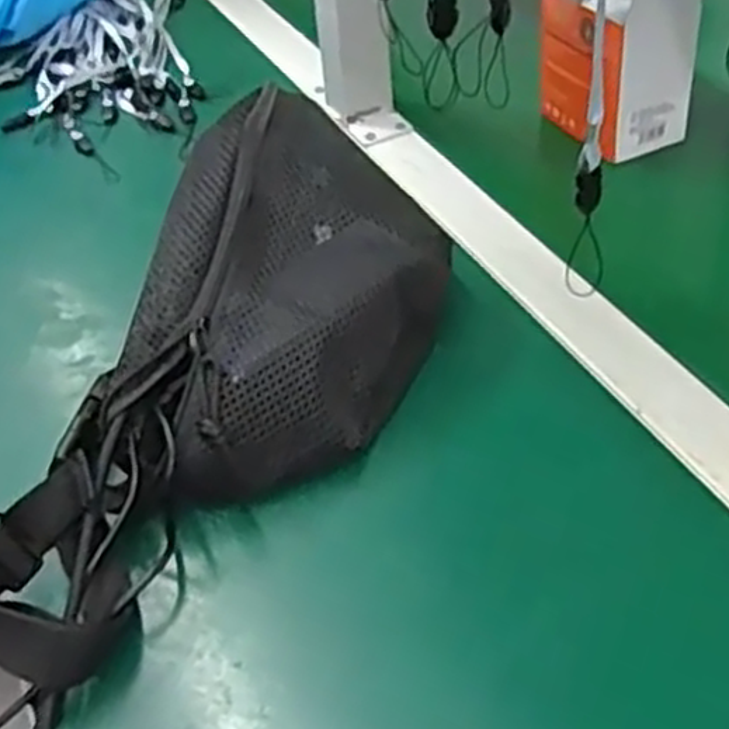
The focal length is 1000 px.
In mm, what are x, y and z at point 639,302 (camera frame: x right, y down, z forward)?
(298, -67, 1081)

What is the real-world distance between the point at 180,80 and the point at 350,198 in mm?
297

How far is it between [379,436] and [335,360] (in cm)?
4.6

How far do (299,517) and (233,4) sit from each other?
0.595 metres

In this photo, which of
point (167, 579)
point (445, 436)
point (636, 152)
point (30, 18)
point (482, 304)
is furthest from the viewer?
point (30, 18)

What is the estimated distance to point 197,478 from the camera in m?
0.457

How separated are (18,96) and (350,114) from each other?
0.893 ft

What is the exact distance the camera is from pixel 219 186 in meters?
0.503

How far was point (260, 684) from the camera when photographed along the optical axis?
1.374 ft

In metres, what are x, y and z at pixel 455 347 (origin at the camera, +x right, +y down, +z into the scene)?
(0.049, -0.010, 0.541)

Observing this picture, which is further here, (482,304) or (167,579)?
(482,304)

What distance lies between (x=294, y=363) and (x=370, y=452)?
0.195 ft

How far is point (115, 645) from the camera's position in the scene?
0.426 m

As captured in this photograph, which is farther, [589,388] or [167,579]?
[589,388]

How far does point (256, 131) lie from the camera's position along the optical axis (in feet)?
1.710

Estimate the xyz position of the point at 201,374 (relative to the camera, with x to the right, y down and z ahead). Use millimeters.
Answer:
(-74, 4, 461)

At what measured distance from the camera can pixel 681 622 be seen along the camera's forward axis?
0.419m

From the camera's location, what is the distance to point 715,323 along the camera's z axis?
1.038 m

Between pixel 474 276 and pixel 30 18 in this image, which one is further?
pixel 30 18

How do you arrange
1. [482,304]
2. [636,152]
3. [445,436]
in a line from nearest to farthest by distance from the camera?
[445,436], [482,304], [636,152]

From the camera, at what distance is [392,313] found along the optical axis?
50.6cm

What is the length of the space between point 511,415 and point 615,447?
5.3 centimetres

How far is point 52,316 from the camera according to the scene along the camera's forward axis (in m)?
0.736
